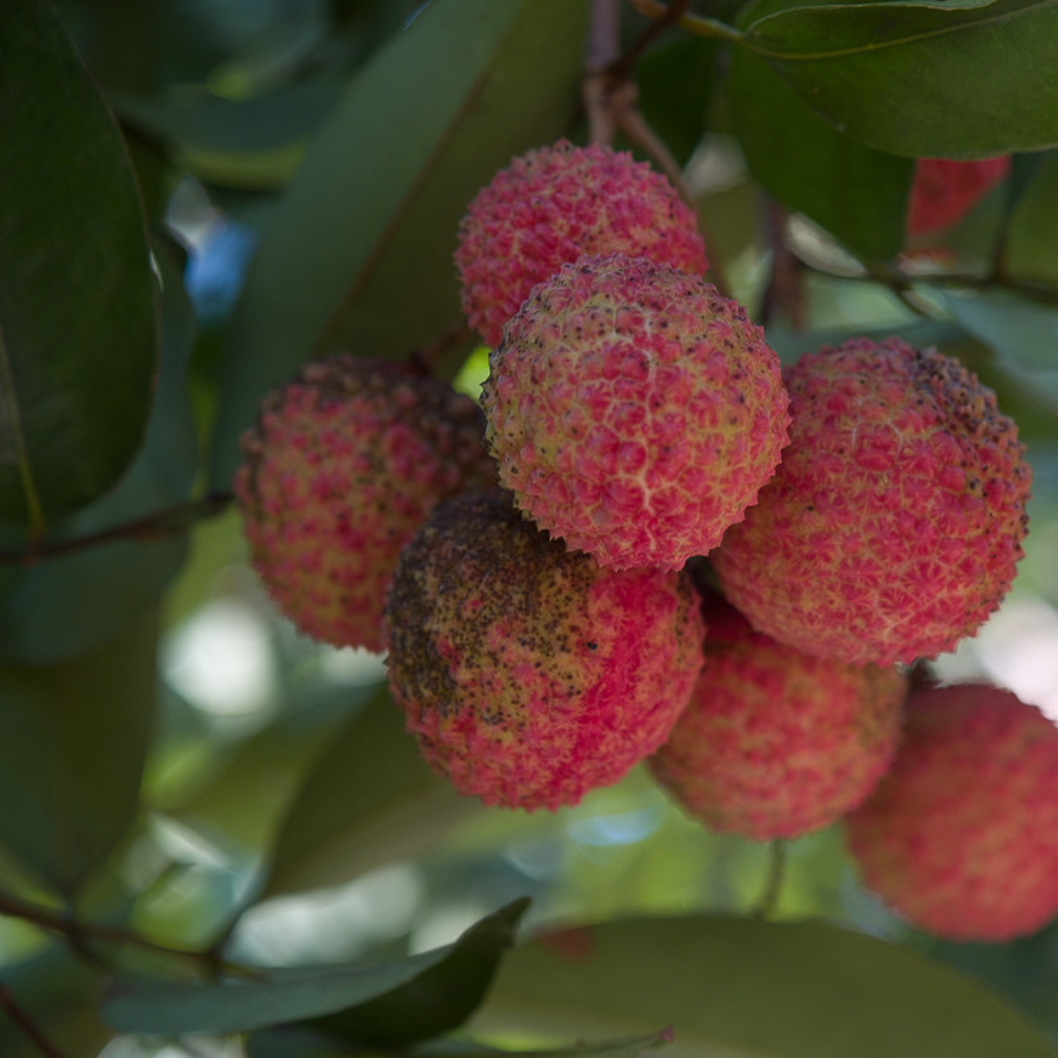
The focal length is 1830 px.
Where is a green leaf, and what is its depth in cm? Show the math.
Position in the image: (315, 988)
Edge pixels: (109, 1022), (513, 939)
Size in pixels = √((513 − 109)² + (1022 − 939)²) = 412 px
True size ≈ 4.3 cm
Distance = focal length × true size / size in pixels = 1830 × 4.3 / 412 = 19.1 cm
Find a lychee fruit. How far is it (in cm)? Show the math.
Position in the image: (881, 510)
Edge pixels: (815, 653), (952, 361)
Size in pixels = √((952 − 815)² + (653 − 361)²) = 323 px
True size ≈ 3.2 cm
Distance = focal length × true size / size in pixels = 1830 × 3.2 / 323 = 18.1 cm
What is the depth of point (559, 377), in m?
0.166
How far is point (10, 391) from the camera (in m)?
0.209
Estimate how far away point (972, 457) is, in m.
0.185
